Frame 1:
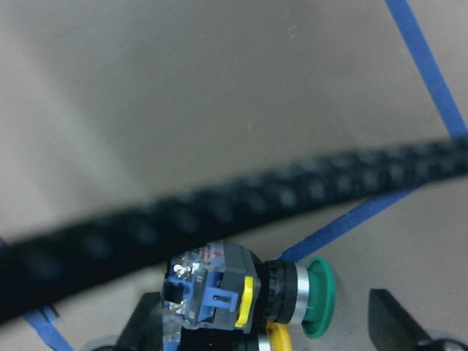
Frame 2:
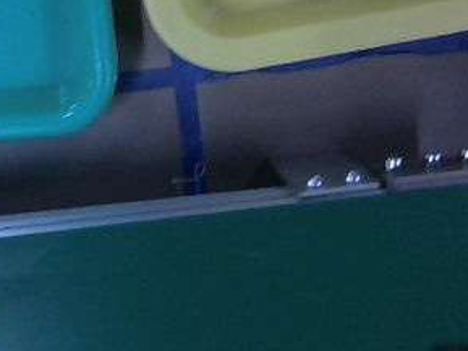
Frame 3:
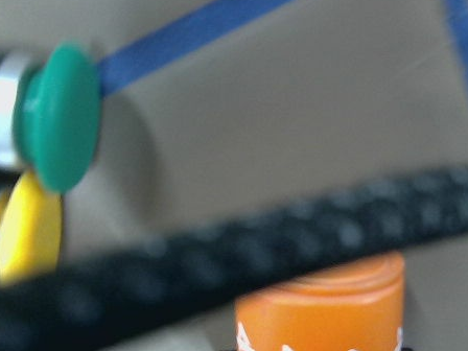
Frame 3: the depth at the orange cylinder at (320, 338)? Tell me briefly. Looks like 11.1 cm.
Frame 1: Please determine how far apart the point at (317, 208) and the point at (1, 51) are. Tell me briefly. My estimate is 17.1 cm.
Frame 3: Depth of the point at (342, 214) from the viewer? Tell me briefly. The point at (342, 214) sits about 15.7 cm away.
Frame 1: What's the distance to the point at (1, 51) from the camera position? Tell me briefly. 15.6 cm or so.
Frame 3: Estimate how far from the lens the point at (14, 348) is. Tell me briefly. Looks like 12.7 cm.
